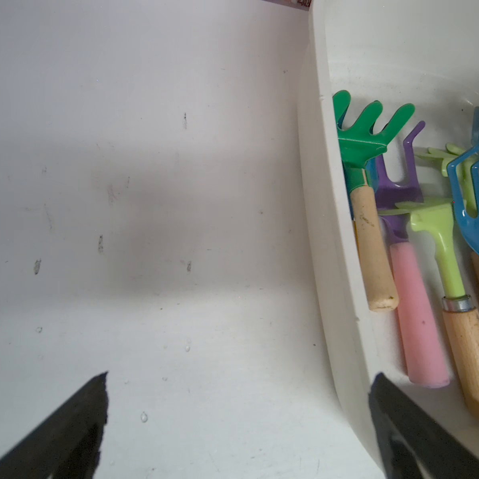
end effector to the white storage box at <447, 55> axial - 260 millimetres
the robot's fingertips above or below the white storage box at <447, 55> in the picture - below
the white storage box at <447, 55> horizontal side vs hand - right
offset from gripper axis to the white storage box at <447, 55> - right by 214 millimetres, then up by 117 millimetres
